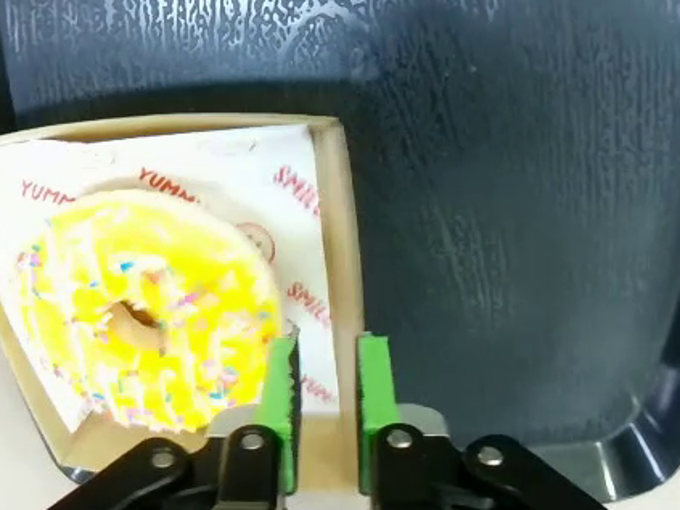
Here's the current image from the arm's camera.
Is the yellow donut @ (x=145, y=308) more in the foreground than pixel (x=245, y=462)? No
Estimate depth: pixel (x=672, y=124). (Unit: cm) 17.4 cm
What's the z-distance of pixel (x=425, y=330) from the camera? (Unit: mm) 217 mm
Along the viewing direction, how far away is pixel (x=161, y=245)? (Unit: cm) 15.8 cm
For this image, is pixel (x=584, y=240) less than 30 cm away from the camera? Yes
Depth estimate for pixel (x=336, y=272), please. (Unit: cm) 16.9 cm
